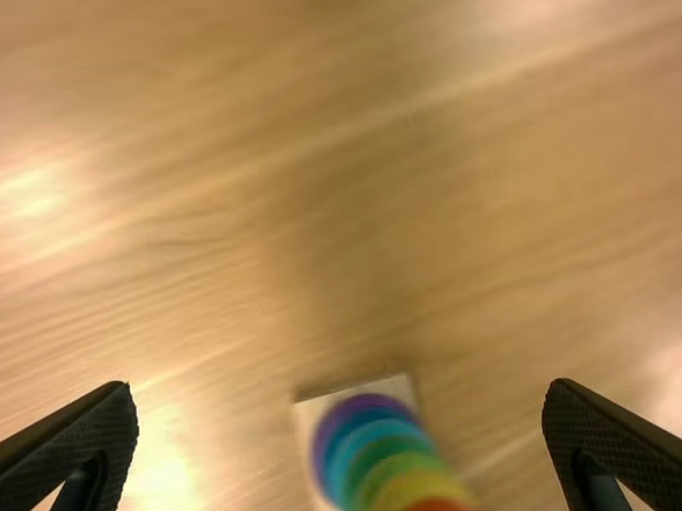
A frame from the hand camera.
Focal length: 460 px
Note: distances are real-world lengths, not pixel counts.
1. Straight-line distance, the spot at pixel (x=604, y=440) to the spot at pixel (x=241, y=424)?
About 11.2 inches
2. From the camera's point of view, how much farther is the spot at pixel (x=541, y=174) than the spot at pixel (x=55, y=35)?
About 2.6 inches
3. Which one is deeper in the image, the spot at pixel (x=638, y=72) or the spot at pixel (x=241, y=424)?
The spot at pixel (x=638, y=72)
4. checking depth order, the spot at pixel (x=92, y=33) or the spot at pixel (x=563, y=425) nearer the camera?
The spot at pixel (x=563, y=425)
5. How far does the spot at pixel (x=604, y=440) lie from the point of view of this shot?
About 2.6 inches
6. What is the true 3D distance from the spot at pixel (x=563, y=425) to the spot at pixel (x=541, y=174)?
About 13.1 inches
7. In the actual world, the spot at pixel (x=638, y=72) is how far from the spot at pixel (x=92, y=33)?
About 17.5 inches
